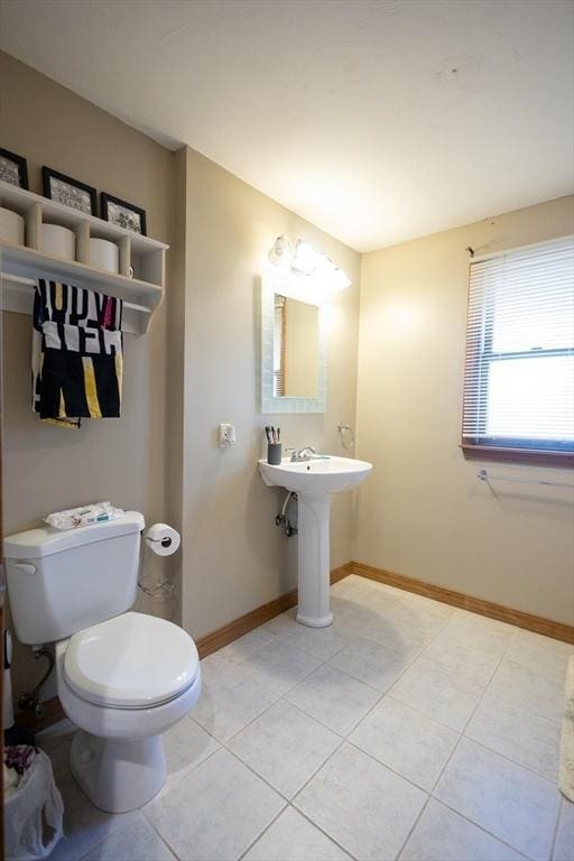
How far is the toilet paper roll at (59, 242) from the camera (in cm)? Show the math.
Opposite edges: (57, 225), (57, 258)
Real size ≈ 11.1 cm
Apparent size = 258 - 225 = 33 px
Focal length ≈ 410 px
Depth = focal length × real size / apparent size = 410 × 11.1 / 33 = 137.9 cm
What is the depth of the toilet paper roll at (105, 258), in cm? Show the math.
Opposite edges: (104, 239), (104, 271)
Real size ≈ 11.5 cm
Apparent size = 271 - 239 = 32 px
Depth = focal length × real size / apparent size = 410 × 11.5 / 32 = 147.3 cm
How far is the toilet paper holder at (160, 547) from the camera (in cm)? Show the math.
Opposite edges: (163, 522), (155, 597)
Real size ≈ 31.3 cm
Apparent size = √((163 - 155)² + (597 - 522)²) = 75 px
Depth = focal length × real size / apparent size = 410 × 31.3 / 75 = 171.1 cm
